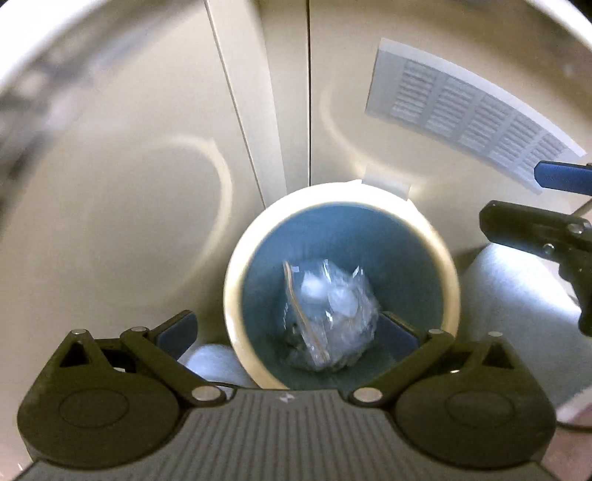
Of the pair the spot at (83, 198) and the spot at (409, 46), the one farther out is the spot at (409, 46).
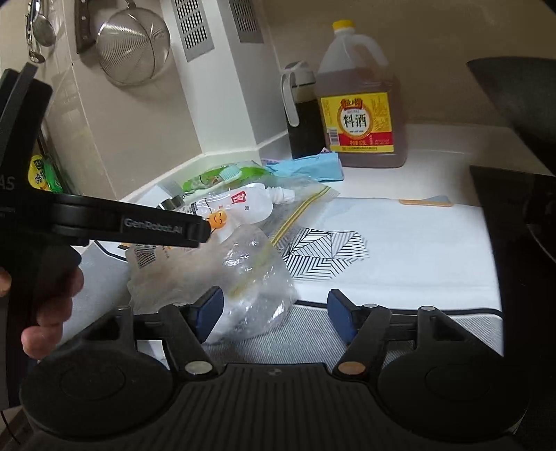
Of the pair the spot at (83, 130) and the patterned mat at (400, 250), the one farther out is the spot at (83, 130).
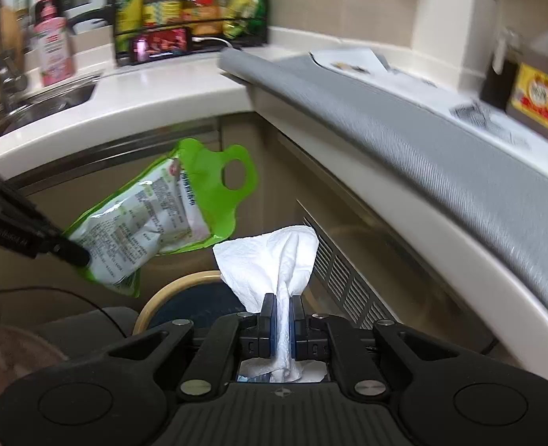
Of the pair the spot at (183, 281) and the spot at (314, 103), the one farther out is the spot at (183, 281).
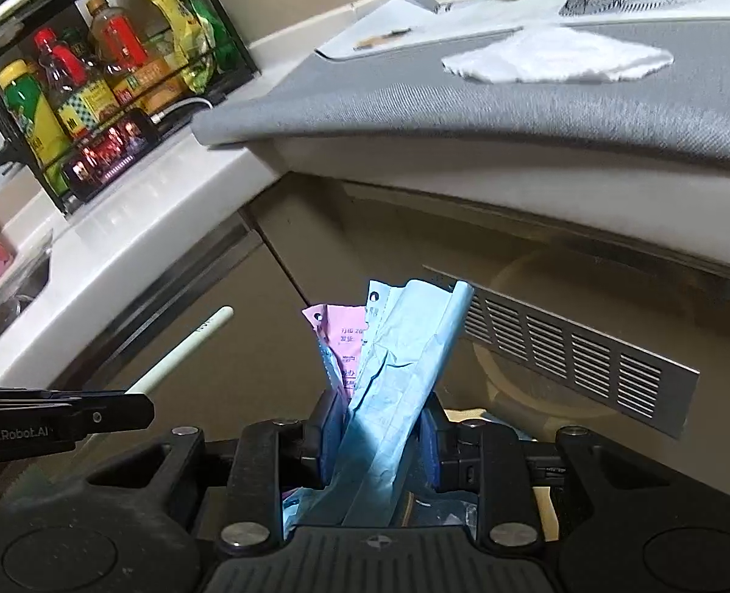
Of the pair the white tissue at (556, 55) and the grey mat at (567, 108), the one farther out is the white tissue.
